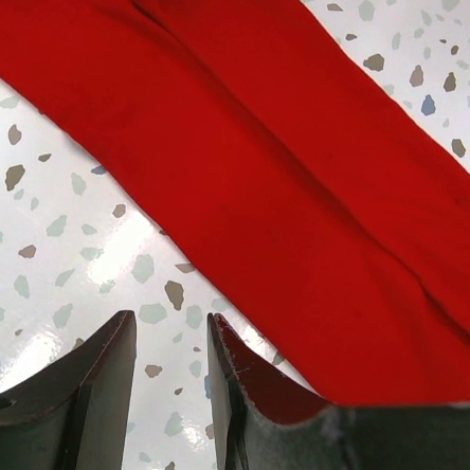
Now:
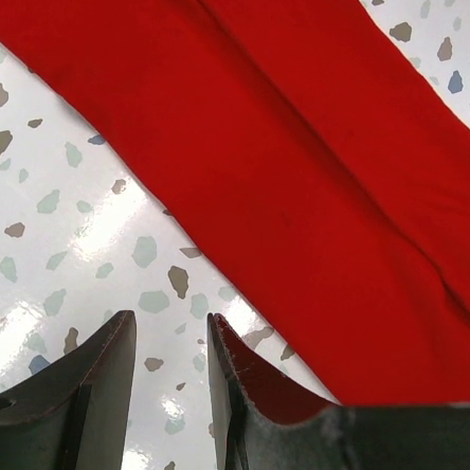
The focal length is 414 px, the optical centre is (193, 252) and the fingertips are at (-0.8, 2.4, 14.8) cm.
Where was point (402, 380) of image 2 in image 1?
[389, 383]
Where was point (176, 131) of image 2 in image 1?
[169, 160]
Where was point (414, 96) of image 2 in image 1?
[388, 120]
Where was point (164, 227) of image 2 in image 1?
[160, 245]
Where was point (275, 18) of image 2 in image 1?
[255, 57]
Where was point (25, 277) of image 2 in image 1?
[37, 293]
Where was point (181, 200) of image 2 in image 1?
[175, 221]
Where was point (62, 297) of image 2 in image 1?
[70, 311]
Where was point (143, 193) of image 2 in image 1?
[141, 215]
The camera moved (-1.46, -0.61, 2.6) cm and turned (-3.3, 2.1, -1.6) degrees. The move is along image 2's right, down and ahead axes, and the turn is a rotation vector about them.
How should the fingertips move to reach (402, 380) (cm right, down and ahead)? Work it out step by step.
Match in image 1: (389, 383)
Lens distortion: small
Without the rotation = (389, 383) rotated by (3.3, -2.1, 1.6) degrees = (364, 360)
Parallax in x = 364 - 402 = -38 px
Pixels from centre = 364 - 193 = 171 px
Depth = (focal length * move right - pixels from centre * move ahead) / parallax = (414 * (-1.46) - 171 * 2.6) / (-38) = (-604.44 - 444.6) / (-38) = -1049.04 / (-38) = 27.6 cm
Right of the camera ≈ 14.1 cm
Down from the camera ≈ 8.7 cm
From the fingertips = (right, down, depth) - fingertips = (14.1, 8.7, 27.6) - (-0.8, 2.4, 14.8) = (14.9, 6.3, 12.8) cm
If I closed now, would that point be between the fingertips? no
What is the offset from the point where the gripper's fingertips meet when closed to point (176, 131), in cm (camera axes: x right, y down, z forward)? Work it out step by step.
Match in image 1: (169, 160)
Lens distortion: small
Without the rotation = (169, 160) rotated by (3.3, -2.1, 1.6) degrees = (156, 133)
Parallax in x = 156 - 176 = -20 px
Pixels from centre = 156 - 193 = -37 px
Depth = (focal length * move right - pixels from centre * move ahead) / parallax = (414 * (-1.46) - (-37) * 2.6) / (-20) = (-604.44 - (-96.2)) / (-20) = -508.24 / (-20) = 25.4 cm
Right of the camera = (x - centre x) * depth / focal length = (176 - 193) * 25.4 / 414 = -1.0 cm
Down from the camera = (y - centre y) * depth / focal length = (131 - 252) * 25.4 / 414 = -7.4 cm
From the fingertips = (right, down, depth) - fingertips = (-1.0, -7.4, 25.4) - (-0.8, 2.4, 14.8) = (-0.2, -9.8, 10.6) cm
If I closed now, would that point be between the fingertips? no
